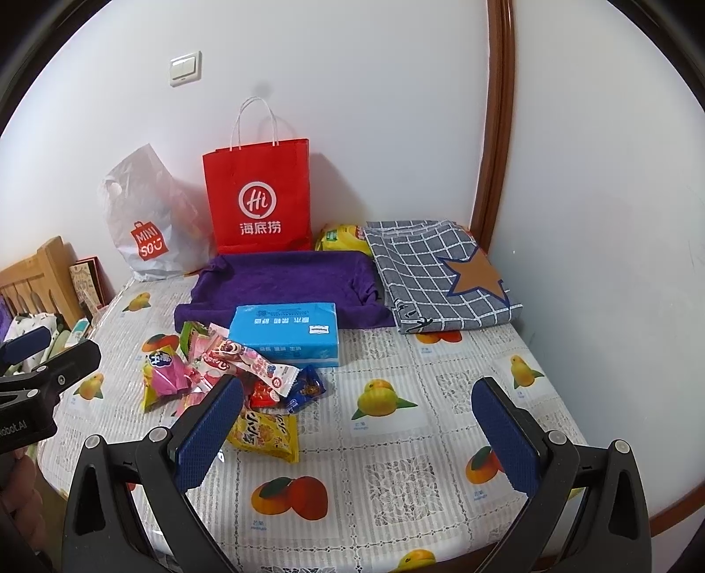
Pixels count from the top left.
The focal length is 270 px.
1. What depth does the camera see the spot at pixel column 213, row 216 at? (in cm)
52.4 cm.
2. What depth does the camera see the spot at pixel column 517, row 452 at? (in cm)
6.5 cm.
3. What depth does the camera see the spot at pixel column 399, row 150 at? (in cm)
60.1 cm.
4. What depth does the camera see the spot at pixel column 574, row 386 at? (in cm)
41.0 cm.
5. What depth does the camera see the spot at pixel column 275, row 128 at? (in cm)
52.9 cm.
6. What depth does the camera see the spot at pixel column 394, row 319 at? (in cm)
46.2 cm.
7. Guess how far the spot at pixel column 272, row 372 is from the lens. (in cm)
31.2 cm.
